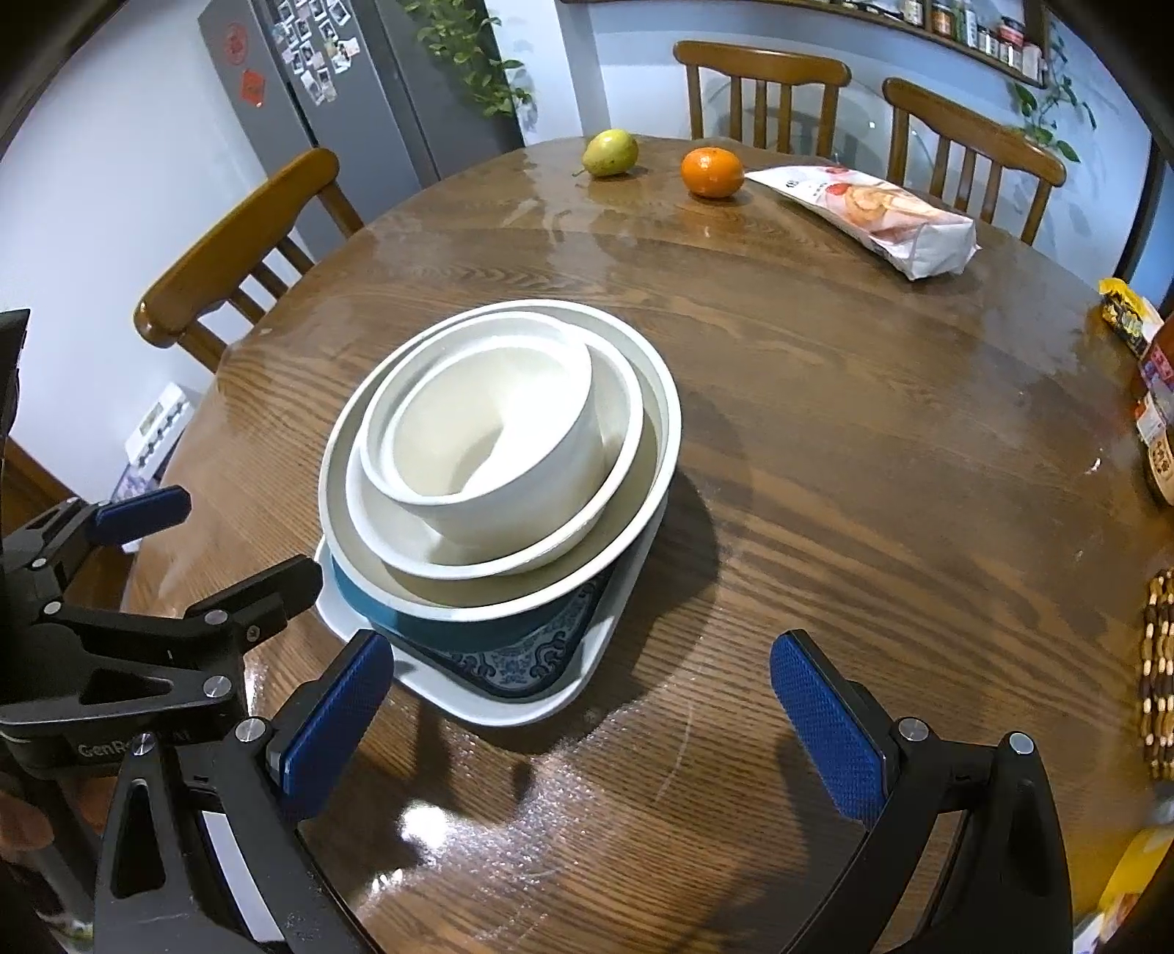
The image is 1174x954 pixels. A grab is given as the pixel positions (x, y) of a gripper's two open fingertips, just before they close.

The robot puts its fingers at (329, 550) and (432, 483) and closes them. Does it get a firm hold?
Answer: No

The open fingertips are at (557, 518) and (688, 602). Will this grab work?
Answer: Yes

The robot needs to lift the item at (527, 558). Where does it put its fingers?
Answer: [[619, 445], [704, 443]]

